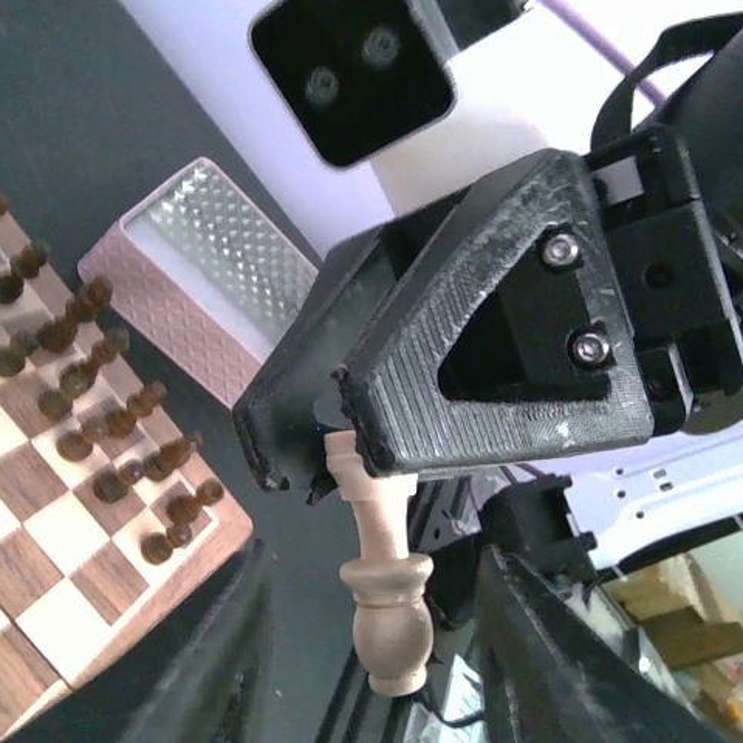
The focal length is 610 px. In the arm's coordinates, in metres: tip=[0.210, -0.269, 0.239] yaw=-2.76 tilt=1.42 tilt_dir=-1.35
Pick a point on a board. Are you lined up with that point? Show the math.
Board: at (17, 584)
Where the gripper would land if lowered straight down: (376, 585)
Gap right in the image ≈ -0.003 m
Gap up in the image ≈ 0.087 m
Image right, in the arm's axes = (cos(yaw), sin(yaw)) = (cos(-2.76), sin(-2.76)) = (-0.928, -0.372)
Image up, in the arm's axes = (-sin(yaw), cos(yaw)) = (0.372, -0.928)
Move = gap right × image right + gap up × image up = -0.003 × (-0.928, -0.372) + 0.087 × (0.372, -0.928) = (0.035, -0.080) m
Goal = tip + move = (0.210, -0.269) + (0.035, -0.080) = (0.245, -0.349) m
Length of the move = √(0.035² + (-0.080)²) = 0.087 m
Lined up (within 0.02 m)? 0.087 ≥ 0.02, so no
